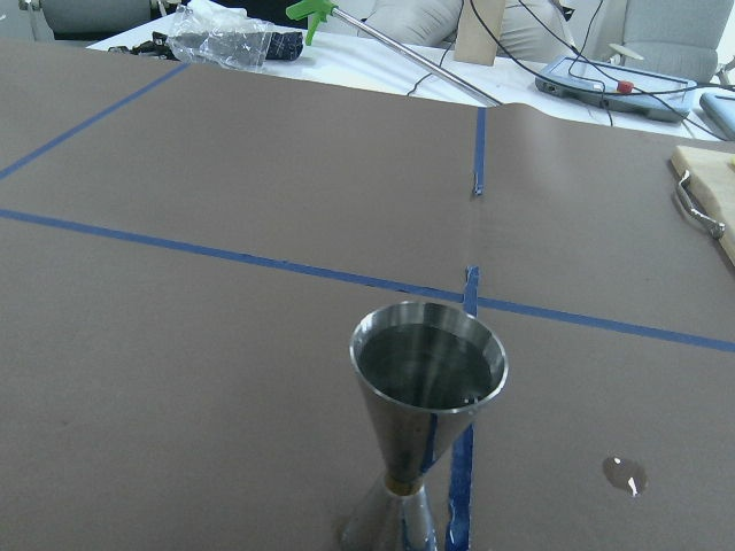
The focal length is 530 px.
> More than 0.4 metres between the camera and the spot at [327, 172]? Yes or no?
yes
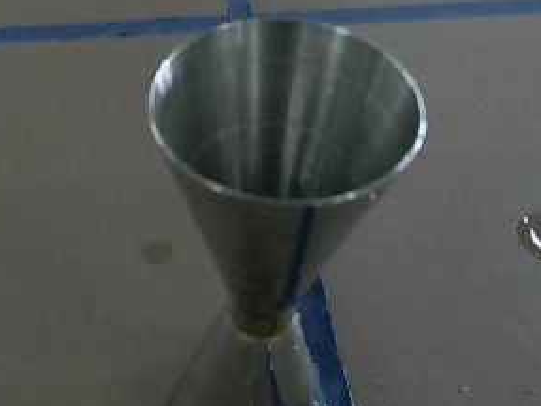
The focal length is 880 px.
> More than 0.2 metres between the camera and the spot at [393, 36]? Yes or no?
yes
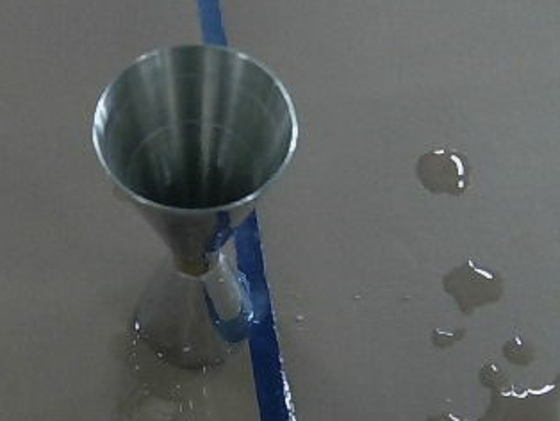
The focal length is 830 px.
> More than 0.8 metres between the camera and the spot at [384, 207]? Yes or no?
no
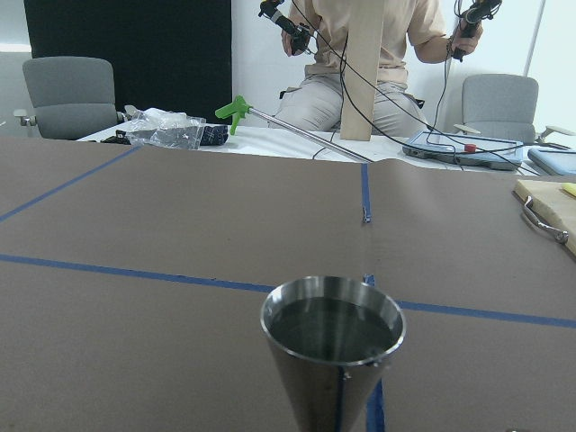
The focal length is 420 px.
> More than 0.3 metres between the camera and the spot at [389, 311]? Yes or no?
no
